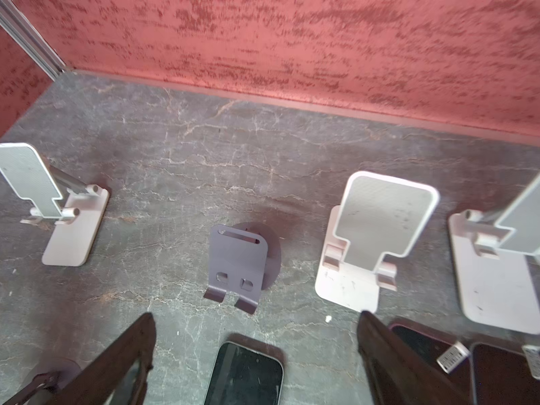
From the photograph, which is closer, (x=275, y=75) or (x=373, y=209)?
(x=373, y=209)

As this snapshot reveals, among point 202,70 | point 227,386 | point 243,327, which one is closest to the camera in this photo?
point 227,386

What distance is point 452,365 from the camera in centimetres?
22.9

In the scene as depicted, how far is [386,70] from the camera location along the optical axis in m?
0.331

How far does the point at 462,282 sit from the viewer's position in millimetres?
259

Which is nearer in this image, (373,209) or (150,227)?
(373,209)

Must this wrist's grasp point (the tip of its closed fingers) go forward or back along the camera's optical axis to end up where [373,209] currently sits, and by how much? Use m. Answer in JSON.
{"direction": "forward", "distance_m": 0.108}

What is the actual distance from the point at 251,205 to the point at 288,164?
82 mm

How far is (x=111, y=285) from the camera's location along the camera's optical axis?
28.1cm

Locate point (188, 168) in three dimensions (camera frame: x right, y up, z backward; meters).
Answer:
(-0.130, 0.050, -0.351)

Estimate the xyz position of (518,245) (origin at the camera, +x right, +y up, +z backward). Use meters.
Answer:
(0.233, -0.037, -0.236)

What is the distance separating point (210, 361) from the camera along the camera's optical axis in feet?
0.801

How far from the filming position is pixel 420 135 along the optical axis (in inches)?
13.82

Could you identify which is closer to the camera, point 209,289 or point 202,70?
point 209,289

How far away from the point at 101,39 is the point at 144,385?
1.895ft

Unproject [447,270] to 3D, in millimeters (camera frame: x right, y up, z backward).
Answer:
(198, -71, -274)

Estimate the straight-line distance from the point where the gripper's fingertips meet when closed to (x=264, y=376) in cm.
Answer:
17.5

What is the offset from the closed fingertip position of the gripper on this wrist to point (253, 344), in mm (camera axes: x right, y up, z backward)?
(-12, -95, -154)

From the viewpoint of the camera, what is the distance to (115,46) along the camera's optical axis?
42.7 cm

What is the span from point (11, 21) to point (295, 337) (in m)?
0.749

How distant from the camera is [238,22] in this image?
12.82 inches

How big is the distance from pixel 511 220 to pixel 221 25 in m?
0.407

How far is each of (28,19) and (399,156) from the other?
2.484ft

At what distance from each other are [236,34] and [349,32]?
164 mm

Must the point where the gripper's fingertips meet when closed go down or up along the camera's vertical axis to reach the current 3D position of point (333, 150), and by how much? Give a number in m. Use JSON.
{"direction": "up", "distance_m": 0.122}

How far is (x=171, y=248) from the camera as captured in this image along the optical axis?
0.298 metres

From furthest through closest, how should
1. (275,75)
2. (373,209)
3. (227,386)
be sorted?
1. (275,75)
2. (227,386)
3. (373,209)
